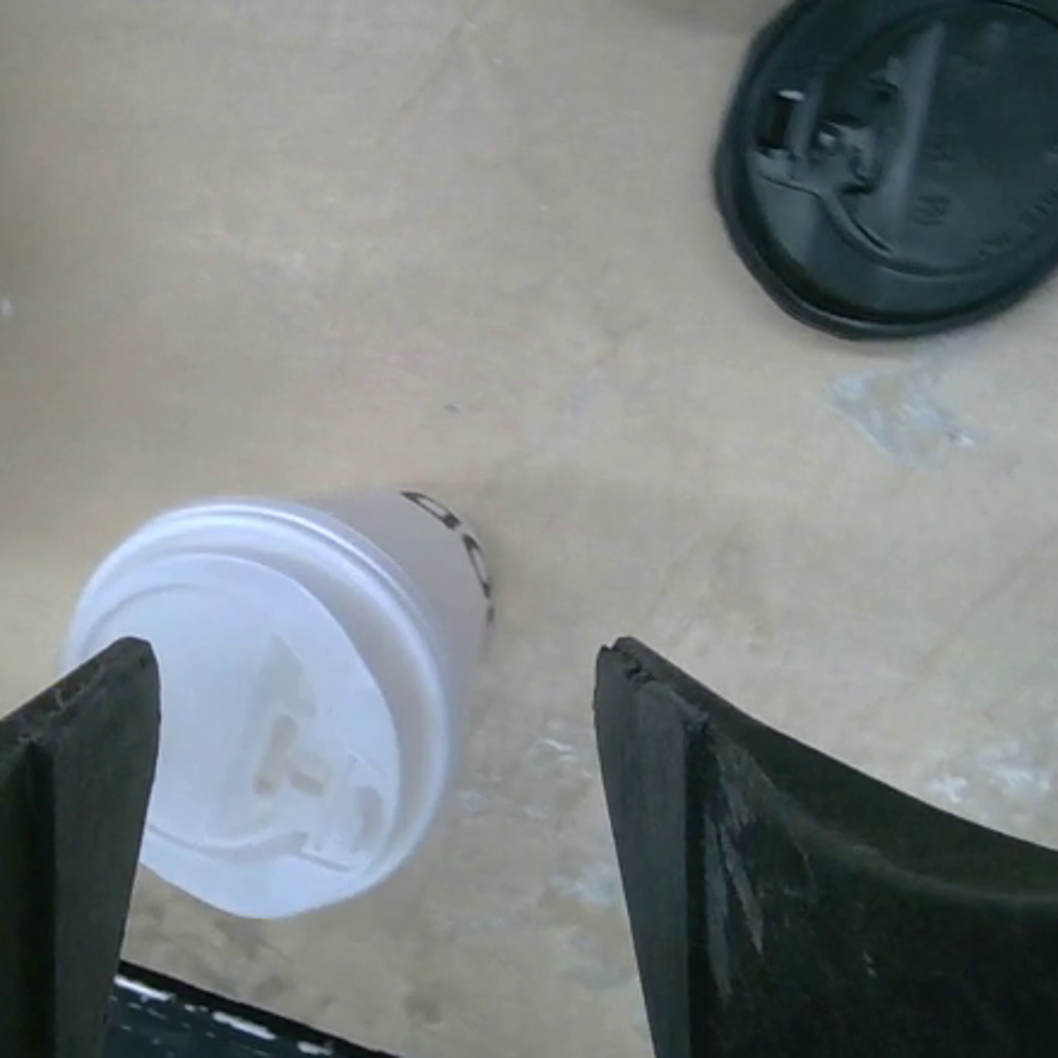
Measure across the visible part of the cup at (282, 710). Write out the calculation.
True span ≈ 8.4 cm
Endpoints: (273, 501), (292, 914)
Apparent span = sqrt((292 - 273)^2 + (914 - 501)^2) = 413 px
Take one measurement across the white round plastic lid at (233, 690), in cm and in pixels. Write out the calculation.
True span ≈ 7.7 cm
Endpoints: (183, 550), (311, 908)
Apparent span = sqrt((311 - 183)^2 + (908 - 550)^2) = 380 px
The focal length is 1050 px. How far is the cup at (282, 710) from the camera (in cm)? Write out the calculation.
Distance from the camera = focal length * true span / apparent span = 1050 * 8.4 / 413 = 21.4 cm
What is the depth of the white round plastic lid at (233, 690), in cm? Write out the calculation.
Distance from the camera = focal length * true span / apparent span = 1050 * 7.7 / 380 = 21.3 cm
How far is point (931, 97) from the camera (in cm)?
23.5
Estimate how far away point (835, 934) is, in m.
0.070
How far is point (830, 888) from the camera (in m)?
0.071
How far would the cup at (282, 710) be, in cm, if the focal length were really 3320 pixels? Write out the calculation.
Distance from the camera = focal length * true span / apparent span = 3320 * 8.4 / 413 = 67.5 cm
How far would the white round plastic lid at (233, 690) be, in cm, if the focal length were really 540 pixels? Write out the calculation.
Distance from the camera = focal length * true span / apparent span = 540 * 7.7 / 380 = 10.9 cm
